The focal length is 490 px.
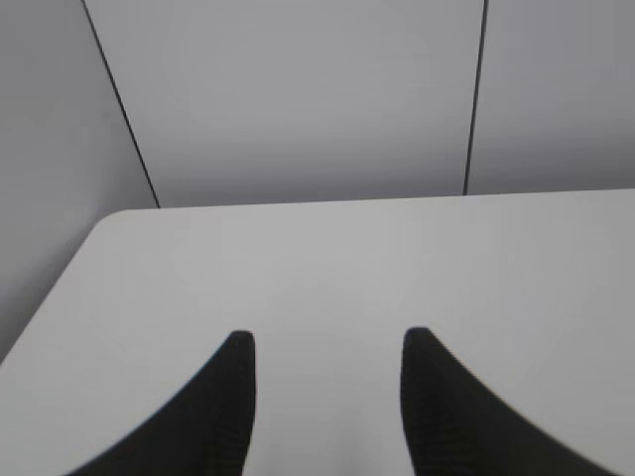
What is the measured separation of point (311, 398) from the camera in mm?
318

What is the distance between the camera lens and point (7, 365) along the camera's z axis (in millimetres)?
371

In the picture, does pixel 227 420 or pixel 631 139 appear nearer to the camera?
pixel 227 420

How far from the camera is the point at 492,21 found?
461 mm

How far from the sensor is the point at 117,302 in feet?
1.348

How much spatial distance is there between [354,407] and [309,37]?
346mm

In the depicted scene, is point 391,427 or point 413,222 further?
point 413,222

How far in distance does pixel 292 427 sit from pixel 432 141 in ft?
1.148

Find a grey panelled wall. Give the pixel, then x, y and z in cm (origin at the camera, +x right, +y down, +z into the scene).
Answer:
[299,99], at (-2.0, -13.1, 52.3)

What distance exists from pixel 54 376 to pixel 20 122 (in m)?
0.215

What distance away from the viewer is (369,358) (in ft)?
1.105

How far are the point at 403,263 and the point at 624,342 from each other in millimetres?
161

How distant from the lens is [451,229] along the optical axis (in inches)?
17.07

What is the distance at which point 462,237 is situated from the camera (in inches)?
16.69

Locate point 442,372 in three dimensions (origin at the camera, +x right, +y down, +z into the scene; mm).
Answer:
(24, 29, 95)

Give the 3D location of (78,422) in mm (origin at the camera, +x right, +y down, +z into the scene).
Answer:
(-157, 132, 324)

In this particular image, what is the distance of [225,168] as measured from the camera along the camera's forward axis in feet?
1.921

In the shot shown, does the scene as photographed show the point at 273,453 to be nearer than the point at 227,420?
No
